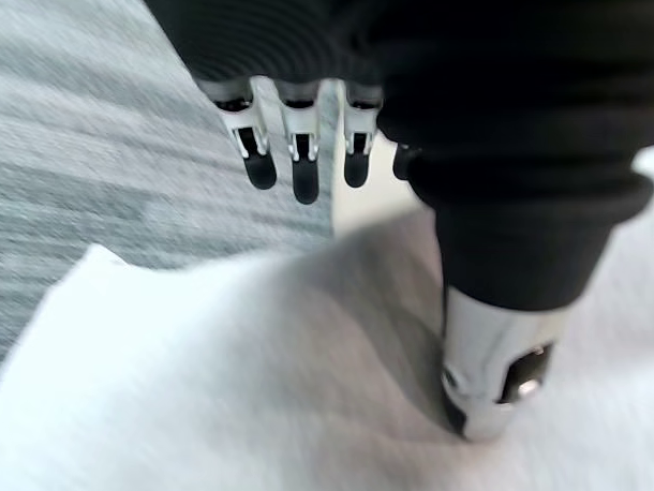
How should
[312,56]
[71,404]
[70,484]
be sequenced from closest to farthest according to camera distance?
[312,56]
[70,484]
[71,404]

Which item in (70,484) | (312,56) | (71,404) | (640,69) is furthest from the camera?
(71,404)

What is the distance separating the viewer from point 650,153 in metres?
0.14

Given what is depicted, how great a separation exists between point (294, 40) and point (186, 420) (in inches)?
5.04

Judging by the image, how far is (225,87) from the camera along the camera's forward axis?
0.10 m

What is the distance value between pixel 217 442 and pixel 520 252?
115 mm

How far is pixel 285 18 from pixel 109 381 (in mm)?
155

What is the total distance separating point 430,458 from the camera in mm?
104

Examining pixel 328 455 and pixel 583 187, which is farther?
pixel 328 455

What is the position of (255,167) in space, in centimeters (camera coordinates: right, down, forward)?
(-3.5, -3.9, 16.4)

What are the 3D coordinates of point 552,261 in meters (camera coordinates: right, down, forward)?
(0.042, 0.003, 0.059)

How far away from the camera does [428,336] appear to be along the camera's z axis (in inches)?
4.48

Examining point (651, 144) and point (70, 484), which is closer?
point (651, 144)

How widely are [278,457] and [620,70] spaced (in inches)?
4.98

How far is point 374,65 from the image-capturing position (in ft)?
0.20

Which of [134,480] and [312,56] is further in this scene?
[134,480]

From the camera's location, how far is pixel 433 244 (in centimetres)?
12.4

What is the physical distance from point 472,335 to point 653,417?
0.06m

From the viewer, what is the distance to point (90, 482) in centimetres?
9.8

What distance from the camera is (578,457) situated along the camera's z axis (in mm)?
80

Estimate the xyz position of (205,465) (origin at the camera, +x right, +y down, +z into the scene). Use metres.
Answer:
(-0.041, 0.075, 0.111)

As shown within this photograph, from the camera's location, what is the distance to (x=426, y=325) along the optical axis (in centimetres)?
11.5
